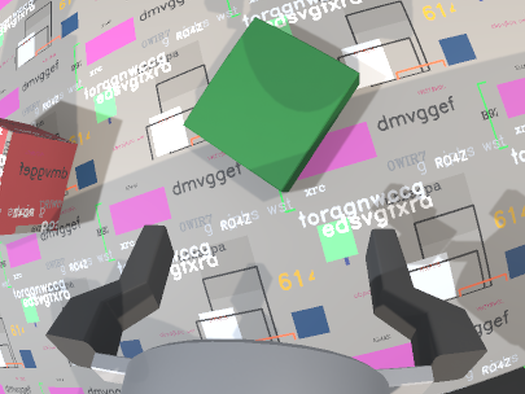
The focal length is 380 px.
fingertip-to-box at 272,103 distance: 116 millimetres
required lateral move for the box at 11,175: left
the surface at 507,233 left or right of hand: right
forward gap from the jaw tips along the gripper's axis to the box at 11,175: 78 millimetres
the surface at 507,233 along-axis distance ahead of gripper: 59 millimetres
